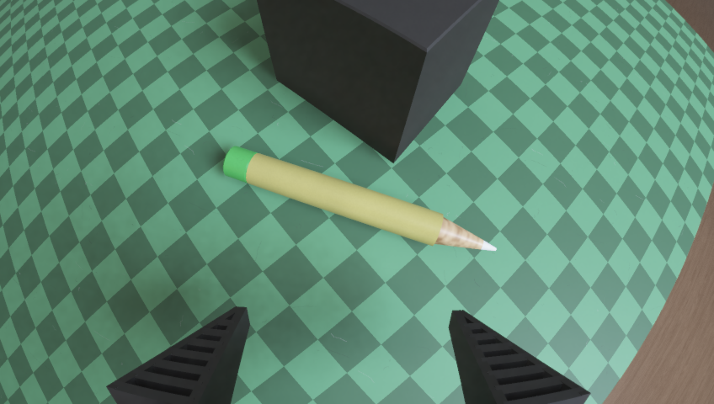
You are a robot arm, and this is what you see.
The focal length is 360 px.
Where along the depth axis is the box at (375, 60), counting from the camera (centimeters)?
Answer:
Looks like 13.0 centimeters.
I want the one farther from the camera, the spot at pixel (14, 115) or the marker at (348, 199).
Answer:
The spot at pixel (14, 115) is farther.
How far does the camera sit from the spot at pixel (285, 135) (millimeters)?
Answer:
The spot at pixel (285, 135) sits about 197 millimeters away.
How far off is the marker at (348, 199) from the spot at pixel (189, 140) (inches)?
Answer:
That's roughly 4.1 inches.
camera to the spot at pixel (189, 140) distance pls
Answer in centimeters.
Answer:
The depth is 19.5 centimeters.
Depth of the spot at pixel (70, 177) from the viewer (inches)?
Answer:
The camera is 7.3 inches from the spot at pixel (70, 177).
